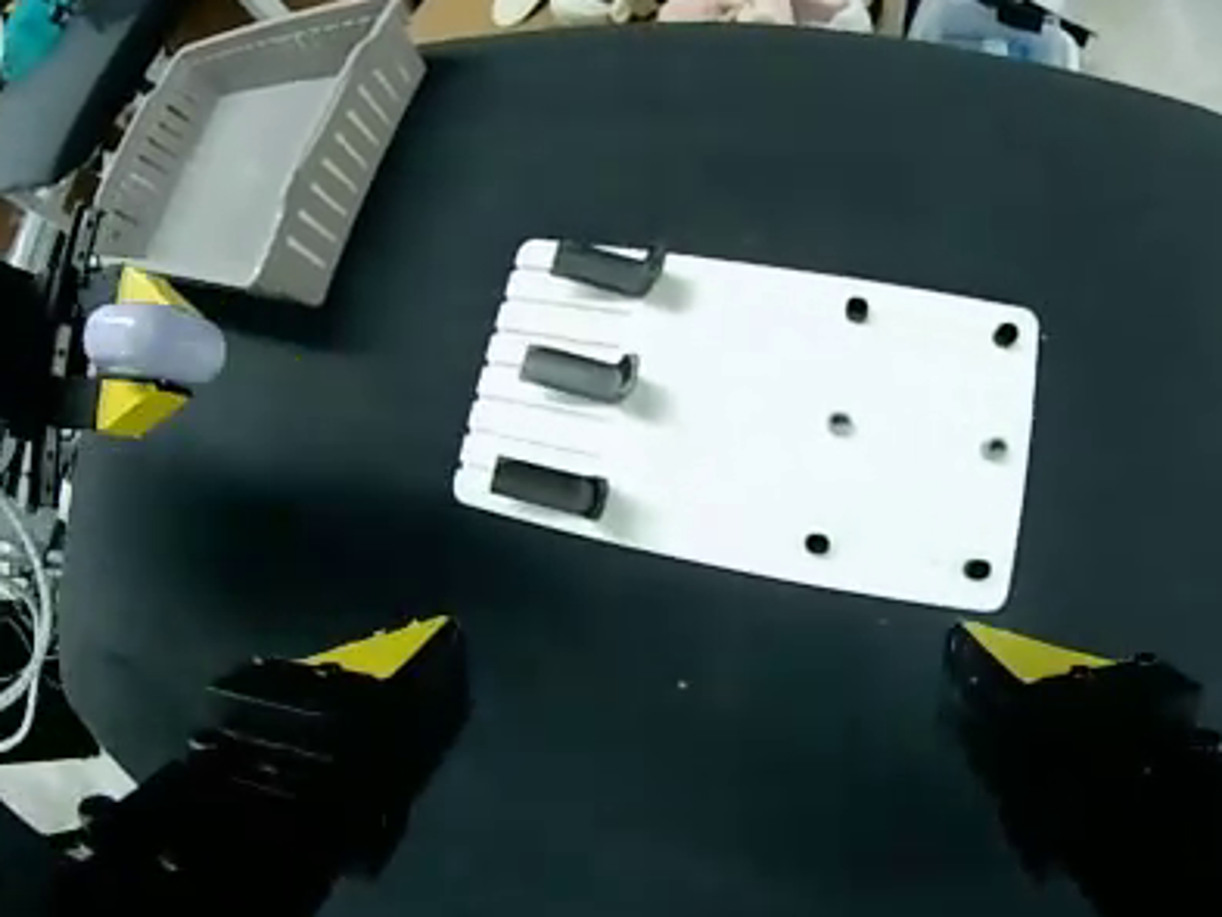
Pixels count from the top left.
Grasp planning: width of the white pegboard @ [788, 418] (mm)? 160 millimeters, roughly.
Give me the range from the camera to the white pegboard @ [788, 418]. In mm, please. I'd say 329 millimeters.
